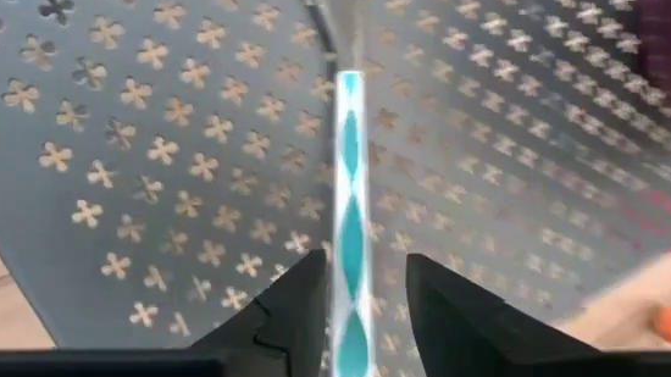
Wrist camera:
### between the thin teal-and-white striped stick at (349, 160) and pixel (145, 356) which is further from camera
the thin teal-and-white striped stick at (349, 160)

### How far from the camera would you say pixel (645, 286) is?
36.6 centimeters

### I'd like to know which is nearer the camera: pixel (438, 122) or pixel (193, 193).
pixel (193, 193)

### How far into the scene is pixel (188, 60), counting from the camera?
10.3 centimeters

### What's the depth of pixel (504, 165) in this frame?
13.8 centimeters

